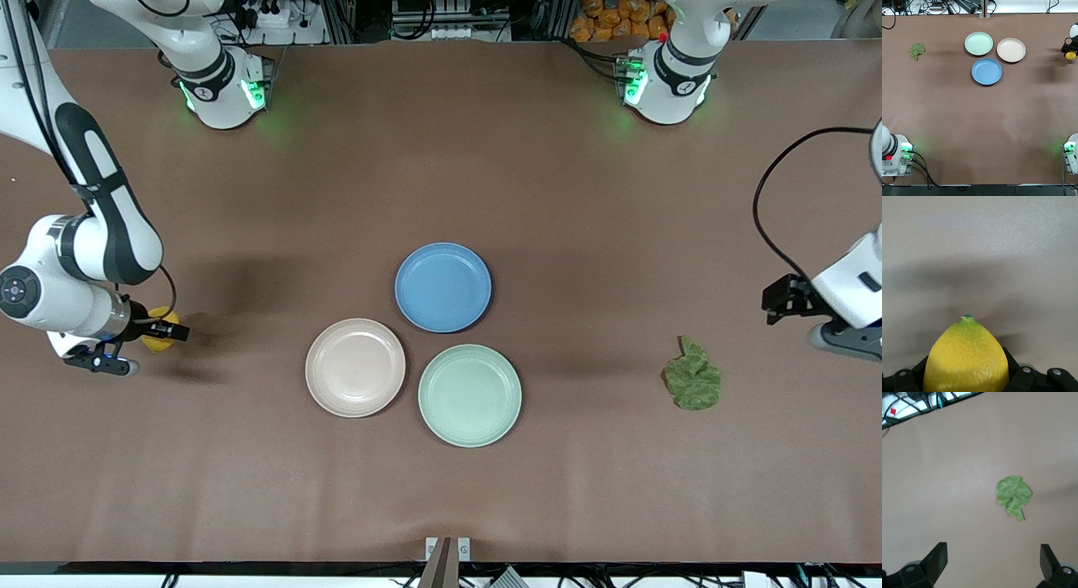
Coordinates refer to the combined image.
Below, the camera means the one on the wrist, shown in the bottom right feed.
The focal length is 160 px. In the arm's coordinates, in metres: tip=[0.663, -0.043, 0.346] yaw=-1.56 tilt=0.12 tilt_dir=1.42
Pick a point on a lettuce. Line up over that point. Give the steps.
Lettuce: at (1013, 496)
Going straight down, the gripper lands at: (1013, 503)
Error right in the picture ≈ -0.002 m
Error up in the picture ≈ 0.023 m
Picture right, in the arm's axes = (cos(yaw), sin(yaw)) = (cos(-1.56), sin(-1.56)) = (0.011, -1.000)
Picture up, in the arm's axes = (-sin(yaw), cos(yaw)) = (1.000, 0.011)
Move = error right × picture right + error up × picture up = -0.002 × (0.011, -1.000) + 0.023 × (1.000, 0.011) = (0.023, 0.002) m
New position = tip + move = (0.663, -0.043) + (0.023, 0.002) = (0.686, -0.041) m
Distance to move = √(0.023² + 0.002²) = 0.023 m
Lined up already (within 0.02 m)? 0.023 ≥ 0.02, so no
